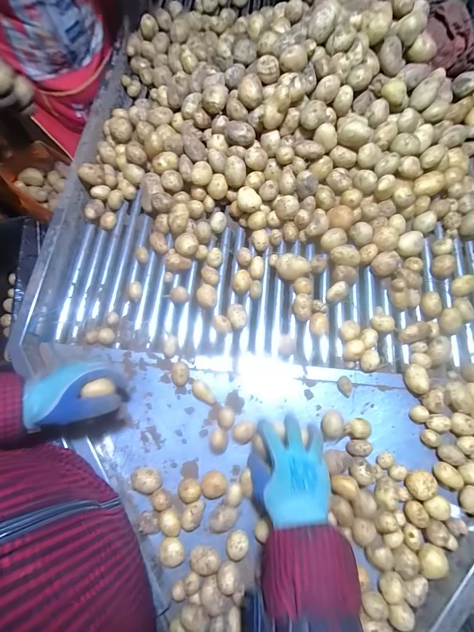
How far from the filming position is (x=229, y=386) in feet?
1.664

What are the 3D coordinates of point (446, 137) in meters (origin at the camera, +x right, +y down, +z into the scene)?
(0.443, -0.377, 0.581)

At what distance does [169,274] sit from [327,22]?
54.7 centimetres

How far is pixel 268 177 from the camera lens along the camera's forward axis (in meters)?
0.595

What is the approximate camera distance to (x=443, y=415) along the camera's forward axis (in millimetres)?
456

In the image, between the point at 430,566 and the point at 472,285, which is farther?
the point at 472,285

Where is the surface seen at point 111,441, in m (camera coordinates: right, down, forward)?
(-0.222, 0.223, 0.486)

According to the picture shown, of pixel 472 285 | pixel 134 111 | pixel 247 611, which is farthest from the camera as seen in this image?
pixel 134 111

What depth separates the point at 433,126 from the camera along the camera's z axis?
574 mm

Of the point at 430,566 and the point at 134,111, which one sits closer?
the point at 430,566

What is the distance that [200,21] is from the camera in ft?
2.449

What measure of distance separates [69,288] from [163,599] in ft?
1.799

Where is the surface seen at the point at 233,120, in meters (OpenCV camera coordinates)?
(-0.007, -0.394, 0.553)

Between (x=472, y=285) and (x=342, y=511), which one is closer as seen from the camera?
(x=342, y=511)

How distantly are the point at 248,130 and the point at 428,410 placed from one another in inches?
24.23

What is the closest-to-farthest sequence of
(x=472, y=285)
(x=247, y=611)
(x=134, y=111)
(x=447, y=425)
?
(x=247, y=611) → (x=447, y=425) → (x=472, y=285) → (x=134, y=111)

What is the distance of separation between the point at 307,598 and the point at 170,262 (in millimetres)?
521

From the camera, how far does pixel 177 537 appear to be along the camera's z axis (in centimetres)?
42.7

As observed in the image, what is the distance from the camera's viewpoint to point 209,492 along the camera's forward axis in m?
0.435

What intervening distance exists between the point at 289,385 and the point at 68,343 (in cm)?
43.5

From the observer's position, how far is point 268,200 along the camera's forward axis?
0.580 metres

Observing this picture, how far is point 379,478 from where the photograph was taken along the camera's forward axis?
0.443 metres

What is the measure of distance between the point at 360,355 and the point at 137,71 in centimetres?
93.0
